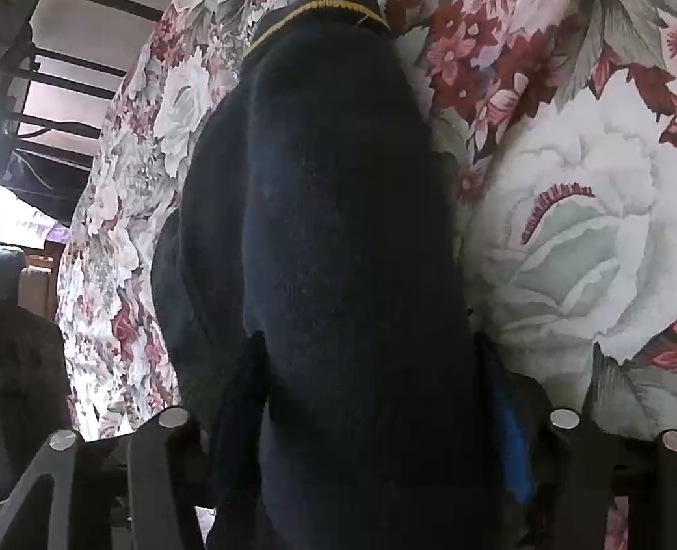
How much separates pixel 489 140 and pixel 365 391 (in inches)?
3.12

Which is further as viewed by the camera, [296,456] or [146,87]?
[146,87]

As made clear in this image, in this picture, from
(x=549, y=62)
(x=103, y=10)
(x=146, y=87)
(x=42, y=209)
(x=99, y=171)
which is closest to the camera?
(x=549, y=62)

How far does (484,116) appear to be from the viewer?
0.109 m

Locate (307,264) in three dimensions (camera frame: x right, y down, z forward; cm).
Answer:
(-0.8, -0.3, 10.4)

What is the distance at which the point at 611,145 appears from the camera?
0.080 meters

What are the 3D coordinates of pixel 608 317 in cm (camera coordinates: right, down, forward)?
(6.6, 1.2, 8.3)

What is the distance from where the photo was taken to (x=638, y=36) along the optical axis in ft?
0.227

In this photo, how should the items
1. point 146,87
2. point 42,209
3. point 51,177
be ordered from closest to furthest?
1. point 146,87
2. point 51,177
3. point 42,209

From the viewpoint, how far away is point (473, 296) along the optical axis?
0.383ft

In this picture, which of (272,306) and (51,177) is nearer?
(272,306)

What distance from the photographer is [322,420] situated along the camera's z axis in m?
0.095

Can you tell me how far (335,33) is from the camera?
126 millimetres

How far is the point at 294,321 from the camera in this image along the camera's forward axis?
103 mm

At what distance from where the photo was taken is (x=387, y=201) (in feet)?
0.347

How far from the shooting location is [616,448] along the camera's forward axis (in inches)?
2.46

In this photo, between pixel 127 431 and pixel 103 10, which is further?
pixel 103 10

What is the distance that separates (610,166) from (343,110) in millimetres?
79

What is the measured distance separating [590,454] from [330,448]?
0.060 m

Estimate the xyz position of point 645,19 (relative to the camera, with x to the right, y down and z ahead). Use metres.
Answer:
(0.081, -0.066, 0.066)

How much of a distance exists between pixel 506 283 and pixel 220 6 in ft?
0.920

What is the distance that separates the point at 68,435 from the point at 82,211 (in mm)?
685

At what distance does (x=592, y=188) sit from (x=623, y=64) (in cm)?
3.6
